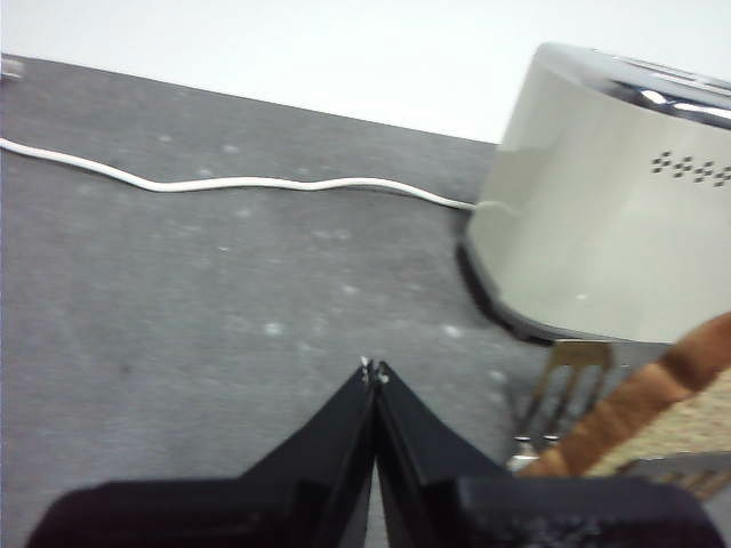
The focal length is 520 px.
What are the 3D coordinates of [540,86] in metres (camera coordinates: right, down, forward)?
(0.110, -0.124, 0.343)

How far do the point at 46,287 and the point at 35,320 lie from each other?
0.03m

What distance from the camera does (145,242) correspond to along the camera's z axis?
0.37m

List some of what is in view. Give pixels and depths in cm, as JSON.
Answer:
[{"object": "desk", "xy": [207, 297], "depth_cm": 33.6}]

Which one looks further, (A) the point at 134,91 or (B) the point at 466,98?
(B) the point at 466,98

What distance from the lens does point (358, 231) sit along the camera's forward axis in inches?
18.04

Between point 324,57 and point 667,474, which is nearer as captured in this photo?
point 667,474

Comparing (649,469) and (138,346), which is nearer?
(649,469)

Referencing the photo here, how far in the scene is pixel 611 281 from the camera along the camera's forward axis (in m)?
0.33

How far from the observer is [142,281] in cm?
33.5

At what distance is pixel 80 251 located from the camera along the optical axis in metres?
0.35

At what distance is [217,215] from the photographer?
427 millimetres

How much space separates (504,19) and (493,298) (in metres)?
0.50

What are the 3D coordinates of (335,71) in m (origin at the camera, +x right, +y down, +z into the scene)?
(-0.053, -0.276, 0.705)

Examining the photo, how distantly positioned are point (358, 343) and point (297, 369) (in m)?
0.05

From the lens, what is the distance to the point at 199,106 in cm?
63.0

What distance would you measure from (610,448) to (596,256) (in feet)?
0.59

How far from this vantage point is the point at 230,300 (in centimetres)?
33.9
